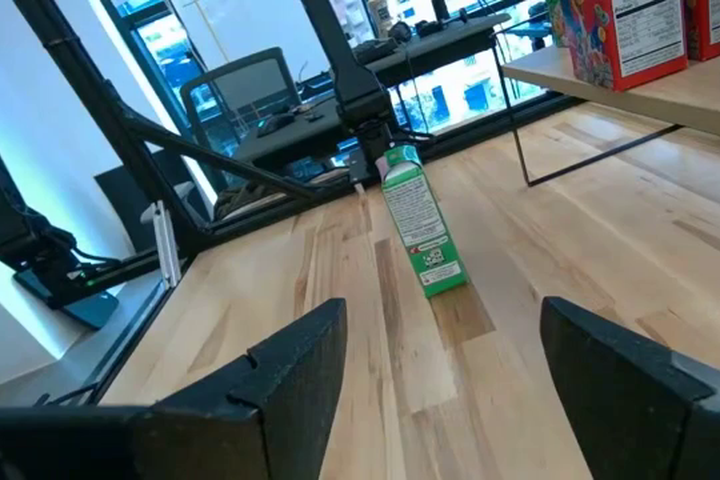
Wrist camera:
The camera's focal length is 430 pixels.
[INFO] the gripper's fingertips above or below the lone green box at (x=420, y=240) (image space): Below.
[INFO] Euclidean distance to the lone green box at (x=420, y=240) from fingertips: 0.266 m.
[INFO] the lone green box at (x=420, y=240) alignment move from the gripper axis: Left by 0.001 m, down by 0.076 m.
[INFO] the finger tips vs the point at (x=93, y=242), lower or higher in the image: Lower.
